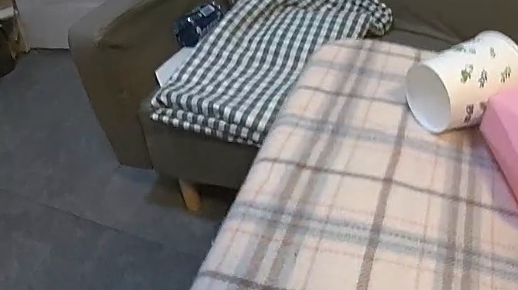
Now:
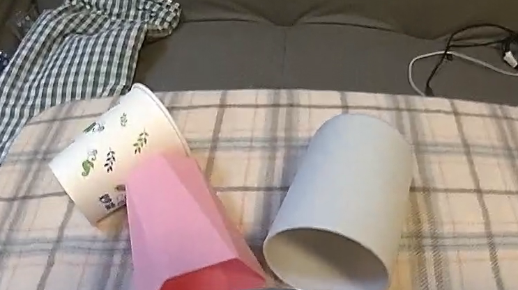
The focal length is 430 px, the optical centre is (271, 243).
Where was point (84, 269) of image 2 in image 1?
[435, 166]
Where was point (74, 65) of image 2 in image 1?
[299, 32]
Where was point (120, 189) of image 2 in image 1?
[481, 107]
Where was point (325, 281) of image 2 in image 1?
out of view
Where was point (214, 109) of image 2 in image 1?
hidden
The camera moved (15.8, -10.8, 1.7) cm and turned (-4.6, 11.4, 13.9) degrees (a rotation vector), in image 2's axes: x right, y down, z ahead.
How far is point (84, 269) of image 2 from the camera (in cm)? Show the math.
In image 1: (435, 166)
Lens distortion: too large to triangulate
Depth ≈ 26.0 cm
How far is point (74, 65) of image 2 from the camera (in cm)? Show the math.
In image 1: (299, 32)
Lens distortion: too large to triangulate
Depth ≈ 63.2 cm
